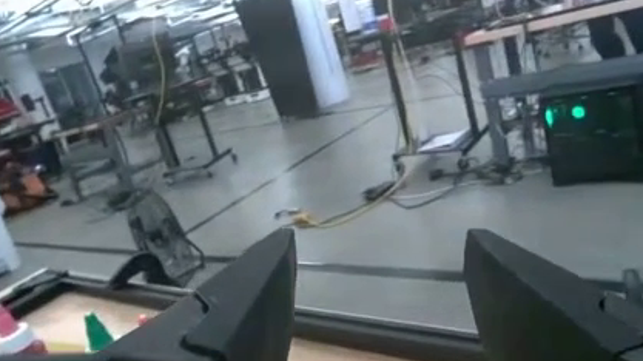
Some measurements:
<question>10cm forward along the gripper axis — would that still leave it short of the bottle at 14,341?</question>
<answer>yes</answer>
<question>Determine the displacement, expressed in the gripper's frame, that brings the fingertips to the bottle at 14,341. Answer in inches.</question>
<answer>10.5in to the left, 8.7in down and 8.9in forward</answer>
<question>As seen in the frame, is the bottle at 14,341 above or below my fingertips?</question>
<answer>below</answer>
